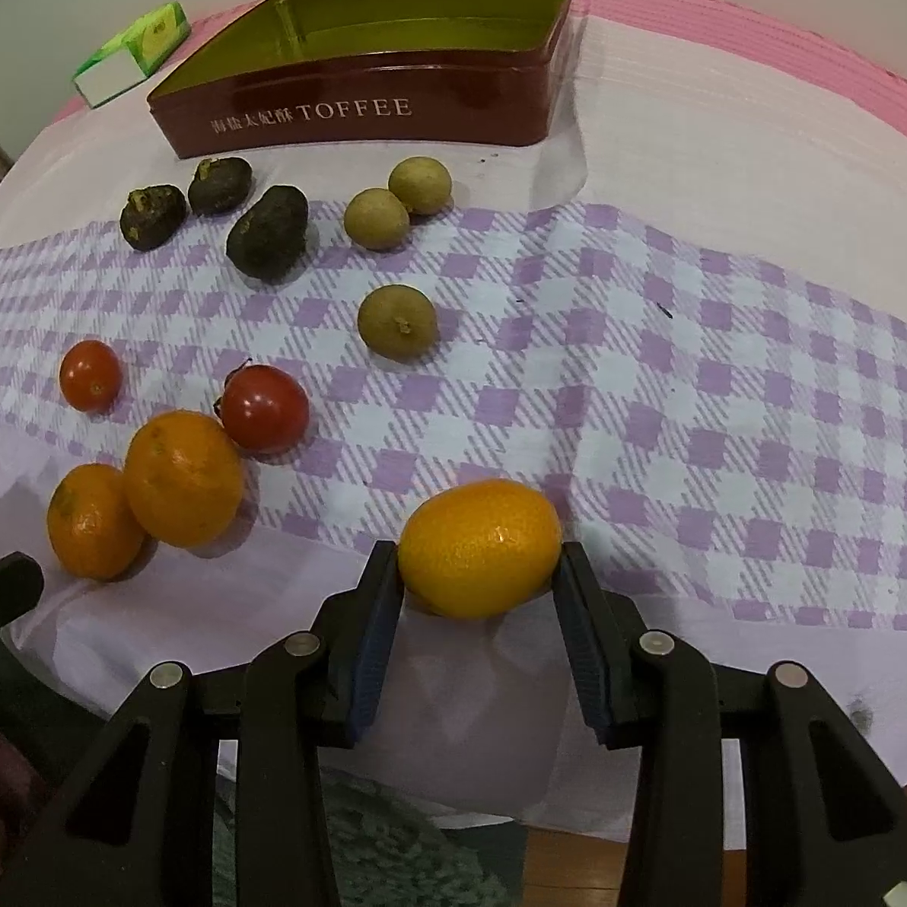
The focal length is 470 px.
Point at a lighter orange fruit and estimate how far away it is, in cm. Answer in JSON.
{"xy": [477, 551], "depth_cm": 9.9}
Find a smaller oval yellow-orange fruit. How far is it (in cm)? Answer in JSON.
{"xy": [97, 534], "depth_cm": 11.1}
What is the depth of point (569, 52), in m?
0.209
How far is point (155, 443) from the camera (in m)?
0.112
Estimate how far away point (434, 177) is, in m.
0.157
